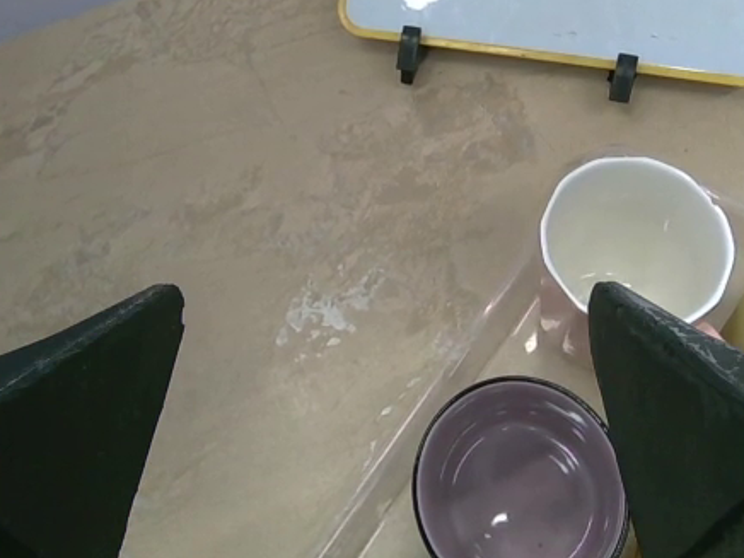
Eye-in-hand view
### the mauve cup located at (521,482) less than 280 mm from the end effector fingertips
yes

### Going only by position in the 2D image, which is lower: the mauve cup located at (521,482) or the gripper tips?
the mauve cup located at (521,482)

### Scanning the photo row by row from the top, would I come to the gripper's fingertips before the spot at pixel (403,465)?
yes

